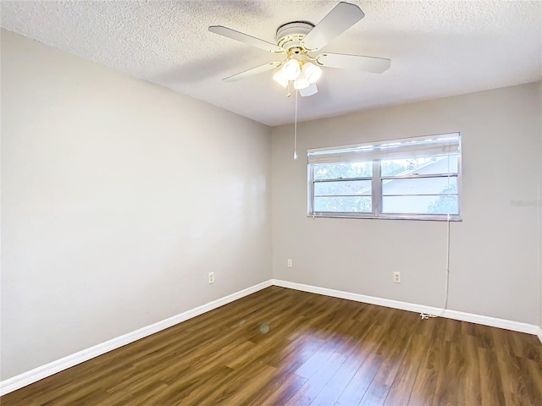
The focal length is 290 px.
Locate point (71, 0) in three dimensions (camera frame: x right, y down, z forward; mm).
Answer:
(-1114, -1133, 1624)

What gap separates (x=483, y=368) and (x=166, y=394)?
224 centimetres

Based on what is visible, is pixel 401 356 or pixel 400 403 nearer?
pixel 400 403

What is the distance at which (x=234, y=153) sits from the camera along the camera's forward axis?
3.70 metres

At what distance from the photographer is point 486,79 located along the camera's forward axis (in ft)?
8.74

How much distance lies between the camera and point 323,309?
336cm

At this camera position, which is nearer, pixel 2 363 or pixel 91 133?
pixel 2 363

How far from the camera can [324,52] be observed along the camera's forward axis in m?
2.21

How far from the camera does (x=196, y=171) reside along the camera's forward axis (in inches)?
126

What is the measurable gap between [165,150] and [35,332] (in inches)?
69.3

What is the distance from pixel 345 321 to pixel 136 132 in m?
2.76

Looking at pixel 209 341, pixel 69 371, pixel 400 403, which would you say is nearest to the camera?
pixel 400 403

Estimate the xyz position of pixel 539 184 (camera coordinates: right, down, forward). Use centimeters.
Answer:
(247, -17, 268)

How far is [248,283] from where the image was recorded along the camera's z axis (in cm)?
391

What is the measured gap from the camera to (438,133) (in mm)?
3145

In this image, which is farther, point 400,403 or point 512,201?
point 512,201

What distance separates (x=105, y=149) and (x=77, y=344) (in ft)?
5.08

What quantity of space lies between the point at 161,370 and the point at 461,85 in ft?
11.8

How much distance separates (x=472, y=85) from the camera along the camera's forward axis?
9.11 feet

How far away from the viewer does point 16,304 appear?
1936mm

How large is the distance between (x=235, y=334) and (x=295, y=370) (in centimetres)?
77

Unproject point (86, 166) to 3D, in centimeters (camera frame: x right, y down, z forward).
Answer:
(-145, -29, 229)

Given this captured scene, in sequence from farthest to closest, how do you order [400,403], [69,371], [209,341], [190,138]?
1. [190,138]
2. [209,341]
3. [69,371]
4. [400,403]
